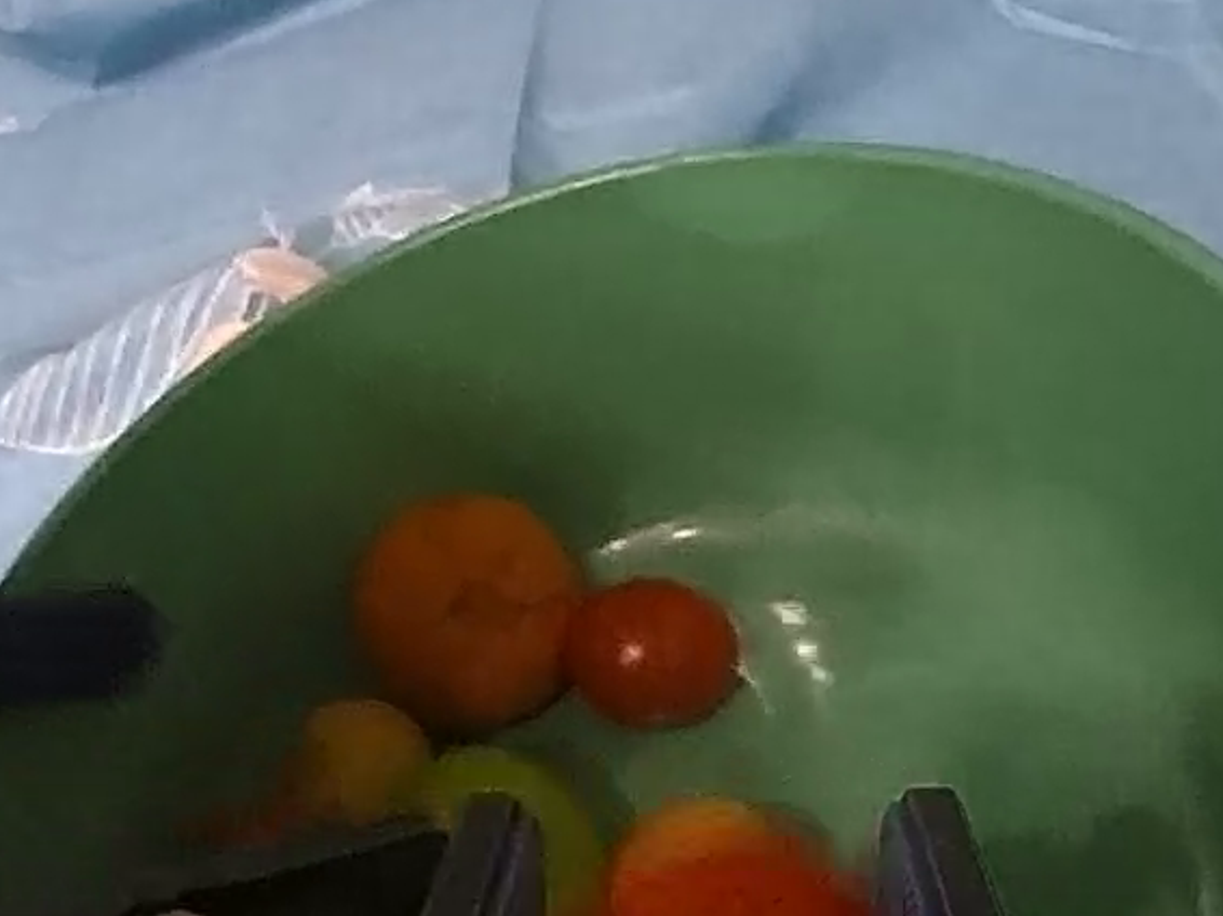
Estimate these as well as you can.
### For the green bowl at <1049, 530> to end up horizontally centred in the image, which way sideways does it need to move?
Left

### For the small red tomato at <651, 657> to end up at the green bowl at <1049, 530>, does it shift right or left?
Right

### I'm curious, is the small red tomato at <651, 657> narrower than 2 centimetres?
Nope

